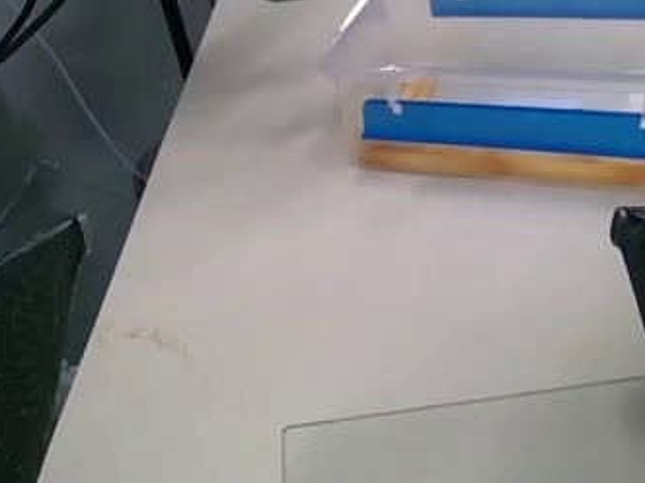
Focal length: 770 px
Question: What's the distance from my viewpoint to the spot at 341,291, in centimeters? Format: JSON
Answer: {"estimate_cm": 33.7}

Question: For this photo, is the spot at 195,104 or the spot at 246,345 closer to the camera? Format: JSON
Answer: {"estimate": "spot at 246,345"}

Question: How far do you reckon the spot at 246,345 is from the spot at 279,102, in centimeters? Format: JSON
Answer: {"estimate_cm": 19.3}

Question: What's the range from the camera to the spot at 279,102, in centimeters? Format: JSON
Answer: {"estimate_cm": 46.5}

Question: Tell me the distance from the viewpoint to the spot at 638,289. Report lengths in centimeters. Format: JSON
Answer: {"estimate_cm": 10.0}

